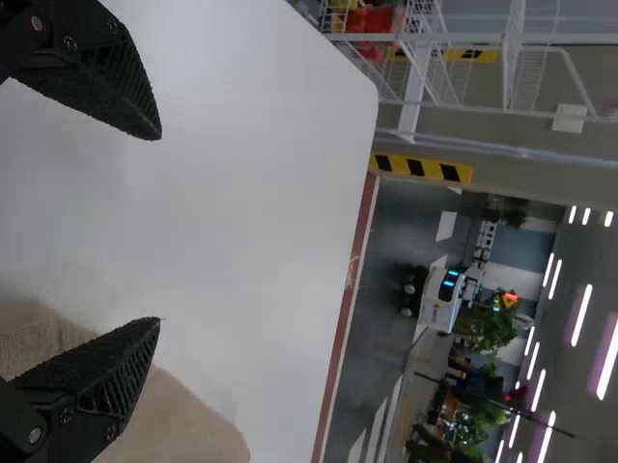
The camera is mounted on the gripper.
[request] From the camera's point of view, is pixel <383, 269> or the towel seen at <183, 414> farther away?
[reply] pixel <383, 269>
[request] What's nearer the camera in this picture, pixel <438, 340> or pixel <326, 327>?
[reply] pixel <326, 327>
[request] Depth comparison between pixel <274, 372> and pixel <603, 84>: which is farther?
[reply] pixel <603, 84>
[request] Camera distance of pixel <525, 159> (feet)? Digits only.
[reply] 6.1
